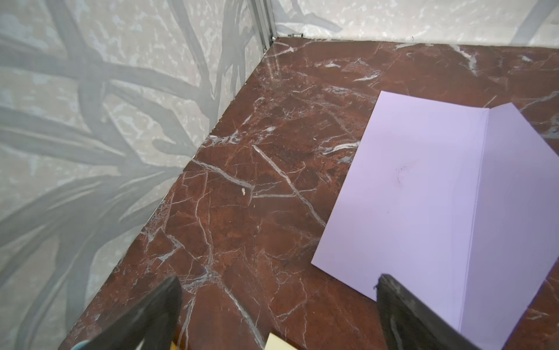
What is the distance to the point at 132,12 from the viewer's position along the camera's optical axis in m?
0.218

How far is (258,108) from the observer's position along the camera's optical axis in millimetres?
292

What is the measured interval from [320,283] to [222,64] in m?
0.345

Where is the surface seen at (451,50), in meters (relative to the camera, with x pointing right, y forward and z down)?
(0.236, 0.266, -0.158)

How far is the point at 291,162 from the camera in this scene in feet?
0.772

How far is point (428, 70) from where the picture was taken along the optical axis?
258 millimetres

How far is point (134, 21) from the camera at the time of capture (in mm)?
221

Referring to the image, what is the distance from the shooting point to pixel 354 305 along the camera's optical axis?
0.158 metres

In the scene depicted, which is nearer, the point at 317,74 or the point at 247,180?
the point at 247,180

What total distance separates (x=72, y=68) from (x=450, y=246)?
373 millimetres

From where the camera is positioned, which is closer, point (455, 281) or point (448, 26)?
point (455, 281)

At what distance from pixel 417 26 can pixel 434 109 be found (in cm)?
16.7

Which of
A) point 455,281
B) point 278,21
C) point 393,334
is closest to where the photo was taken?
point 393,334

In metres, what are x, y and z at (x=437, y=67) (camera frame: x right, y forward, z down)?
(0.210, 0.257, -0.131)

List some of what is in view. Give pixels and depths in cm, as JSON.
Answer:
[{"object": "purple envelope", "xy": [423, 193], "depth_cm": 18.4}]

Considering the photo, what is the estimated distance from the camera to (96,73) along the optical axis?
20.5 centimetres

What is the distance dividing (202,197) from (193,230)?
0.123ft

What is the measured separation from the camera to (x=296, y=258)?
0.604 feet
